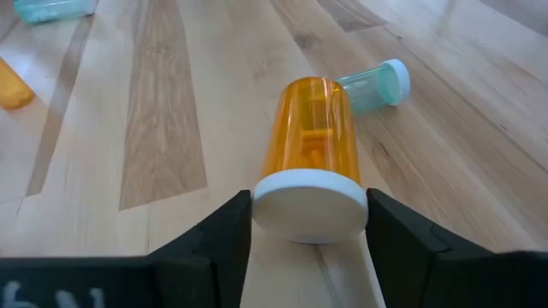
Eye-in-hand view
If you measured from the camera, how much farther would the surface at column 241, row 109 be than the wide orange bottle at column 309, row 150?

7.9cm

I'd like the distance from the camera to the surface at column 337, row 228.

10.6cm

Depth estimate for the surface at column 239, row 53, please.

22.4cm

